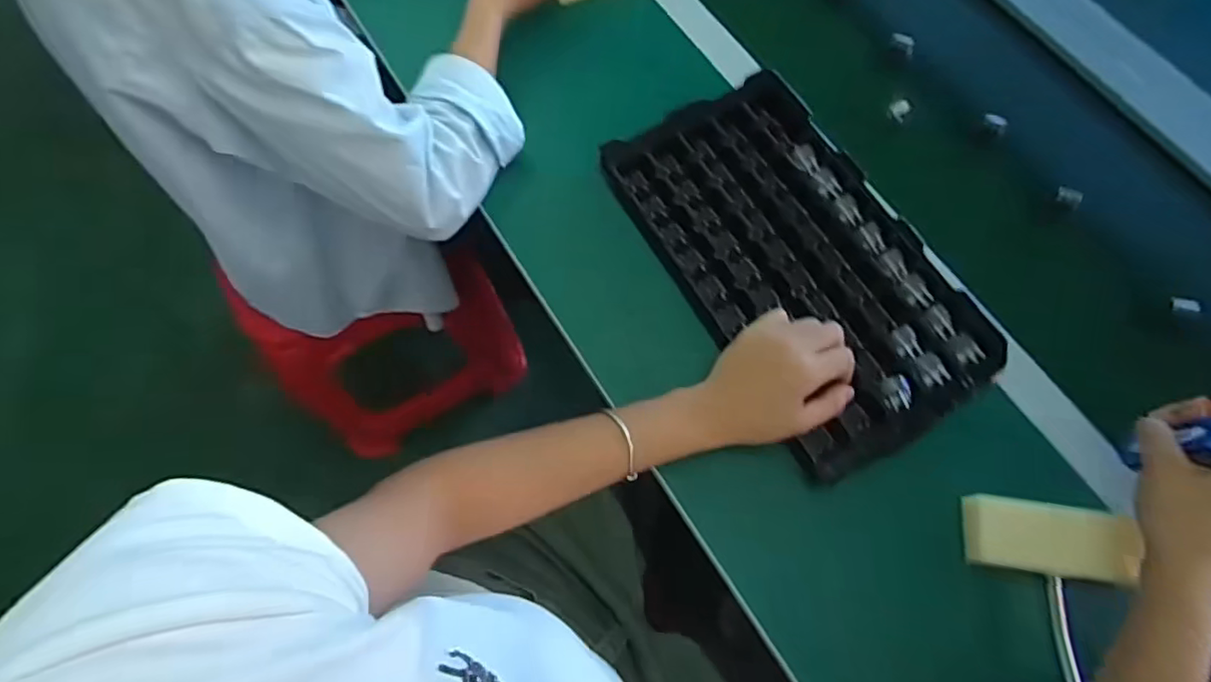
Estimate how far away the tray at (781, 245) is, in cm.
55.9
